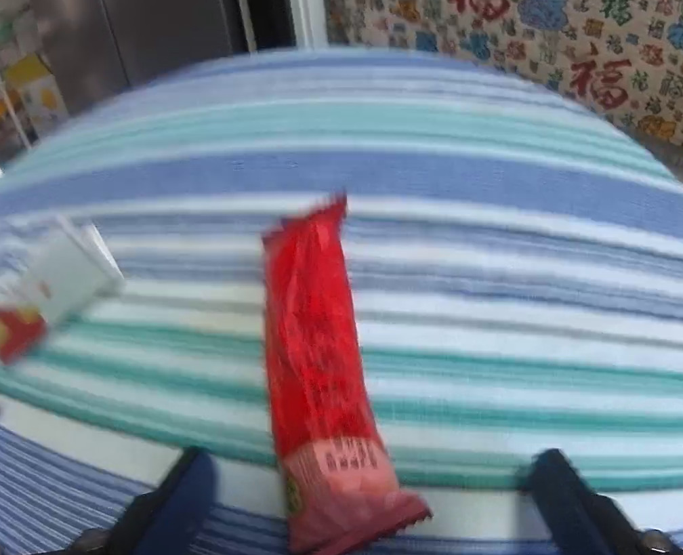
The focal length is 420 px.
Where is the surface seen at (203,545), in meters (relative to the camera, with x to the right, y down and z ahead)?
(-0.043, 0.079, 0.102)

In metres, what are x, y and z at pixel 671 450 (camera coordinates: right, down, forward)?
(0.115, 0.056, 0.102)

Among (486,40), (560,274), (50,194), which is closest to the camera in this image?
(560,274)

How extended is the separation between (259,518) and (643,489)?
12.4 centimetres

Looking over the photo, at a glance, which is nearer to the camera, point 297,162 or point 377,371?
point 377,371

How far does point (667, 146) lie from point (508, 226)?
780 millimetres

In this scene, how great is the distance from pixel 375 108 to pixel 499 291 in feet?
0.601

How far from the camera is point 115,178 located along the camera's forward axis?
263 millimetres

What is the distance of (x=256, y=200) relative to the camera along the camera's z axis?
0.217 m

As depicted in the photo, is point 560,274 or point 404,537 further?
point 560,274

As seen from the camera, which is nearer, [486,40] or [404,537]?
[404,537]

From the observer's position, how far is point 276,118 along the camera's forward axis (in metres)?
0.288

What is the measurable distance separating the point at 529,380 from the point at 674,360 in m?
0.069

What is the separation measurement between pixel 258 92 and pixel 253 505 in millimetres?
319

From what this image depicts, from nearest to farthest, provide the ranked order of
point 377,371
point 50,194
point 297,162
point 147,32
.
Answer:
point 377,371
point 297,162
point 50,194
point 147,32

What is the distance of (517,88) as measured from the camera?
305 mm

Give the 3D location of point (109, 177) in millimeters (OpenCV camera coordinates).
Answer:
(-169, -78, 266)

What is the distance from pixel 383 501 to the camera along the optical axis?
0.090 m

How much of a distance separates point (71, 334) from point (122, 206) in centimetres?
9.8

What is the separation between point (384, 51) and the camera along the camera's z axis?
37.7 cm

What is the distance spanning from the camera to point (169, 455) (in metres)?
0.124

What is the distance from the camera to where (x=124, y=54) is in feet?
3.171

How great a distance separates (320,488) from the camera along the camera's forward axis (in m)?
0.092
